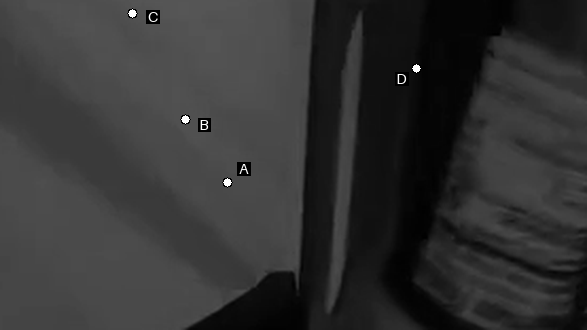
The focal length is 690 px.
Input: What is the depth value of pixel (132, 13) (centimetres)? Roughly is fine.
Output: I'd say 19 cm.
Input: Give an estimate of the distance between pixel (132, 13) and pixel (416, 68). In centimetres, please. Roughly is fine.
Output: Roughly 7 cm.
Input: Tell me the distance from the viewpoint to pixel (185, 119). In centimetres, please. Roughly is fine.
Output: Pixel (185, 119) sits about 19 cm away.
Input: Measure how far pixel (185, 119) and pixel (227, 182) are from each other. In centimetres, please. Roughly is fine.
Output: Looks like 2 cm.
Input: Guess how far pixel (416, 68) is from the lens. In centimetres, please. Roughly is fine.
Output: I'd say 17 cm.
